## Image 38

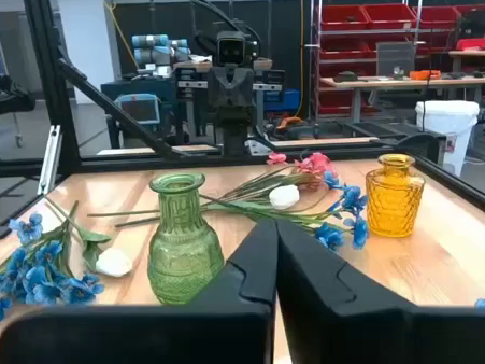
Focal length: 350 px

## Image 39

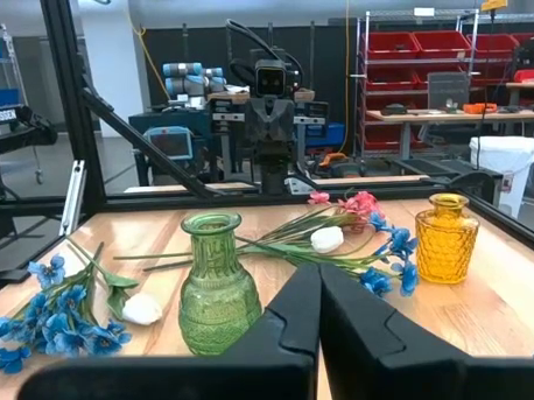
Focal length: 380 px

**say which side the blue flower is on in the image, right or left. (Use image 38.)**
Left.

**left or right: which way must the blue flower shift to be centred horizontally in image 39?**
Right.

